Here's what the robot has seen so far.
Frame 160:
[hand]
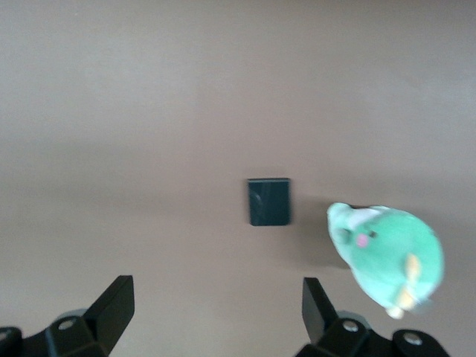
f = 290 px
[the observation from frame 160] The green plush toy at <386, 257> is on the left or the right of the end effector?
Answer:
right
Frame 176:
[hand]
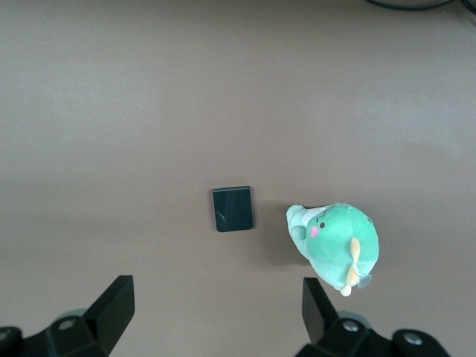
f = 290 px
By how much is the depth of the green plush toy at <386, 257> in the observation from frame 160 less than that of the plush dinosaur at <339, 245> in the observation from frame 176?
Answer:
6.0 centimeters
